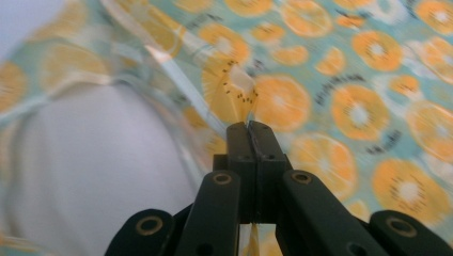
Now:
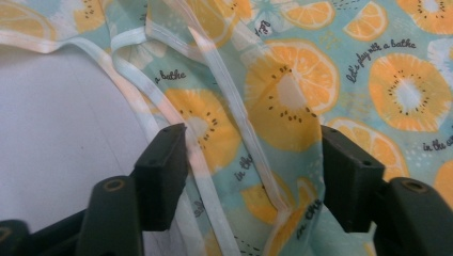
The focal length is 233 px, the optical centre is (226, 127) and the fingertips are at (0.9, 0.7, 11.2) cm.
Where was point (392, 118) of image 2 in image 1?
[347, 131]
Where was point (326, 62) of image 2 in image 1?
[301, 90]
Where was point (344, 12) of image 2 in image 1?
[315, 54]
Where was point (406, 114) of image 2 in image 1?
[357, 128]
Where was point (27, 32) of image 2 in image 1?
[91, 70]
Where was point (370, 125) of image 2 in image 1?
[331, 136]
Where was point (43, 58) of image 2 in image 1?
[104, 88]
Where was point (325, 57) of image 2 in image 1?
[300, 86]
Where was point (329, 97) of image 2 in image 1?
[303, 116]
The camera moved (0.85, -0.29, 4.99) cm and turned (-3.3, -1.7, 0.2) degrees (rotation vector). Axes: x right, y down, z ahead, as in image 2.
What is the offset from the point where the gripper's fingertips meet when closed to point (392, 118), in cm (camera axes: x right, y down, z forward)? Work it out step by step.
Match in image 1: (347, 131)
Lens distortion: small
Corrected for the turn = (347, 131) rotated by (3.3, 1.7, -0.2) degrees = (356, 117)
Parallax in x = 356 − 392 = -36 px
Pixels from centre = 356 − 226 = 130 px
Depth = (focal length × move right − pixels from centre × move ahead) / parallax = (233 × 0.85 − 130 × 4.99) / (-36) = (198.05 − 648.7) / (-36) = -450.65 / (-36) = 12.5 cm
Right of the camera = (x − centre x) × depth / focal length = (392 − 226) × 12.5 / 233 = 8.9 cm
Down from the camera = (y − centre y) × depth / focal length = (118 − 127) × 12.5 / 233 = -0.5 cm
From the fingertips = (right, down, depth) − fingertips = (8.9, -0.5, 12.5) − (0.9, 0.7, 11.2) = (8.0, -1.2, 1.3) cm
Between the fingers? no
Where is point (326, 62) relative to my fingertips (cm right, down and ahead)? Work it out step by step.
Match in image 1: (301, 90)
Lens distortion: small
Corrected for the turn = (301, 90) rotated by (3.3, 1.7, -0.2) degrees = (309, 75)
Parallax in x = 309 − 326 = -17 px
Pixels from centre = 309 − 226 = 83 px
Depth = (focal length × move right − pixels from centre × move ahead) / parallax = (233 × 0.85 − 83 × 4.99) / (-17) = (198.05 − 414.17) / (-17) = -216.12 / (-17) = 12.7 cm
Right of the camera = (x − centre x) × depth / focal length = (326 − 226) × 12.7 / 233 = 5.5 cm
Down from the camera = (y − centre y) × depth / focal length = (62 − 127) × 12.7 / 233 = -3.5 cm
From the fingertips = (right, down, depth) − fingertips = (5.5, -3.5, 12.7) − (0.9, 0.7, 11.2) = (4.6, -4.2, 1.5) cm
Between the fingers? no
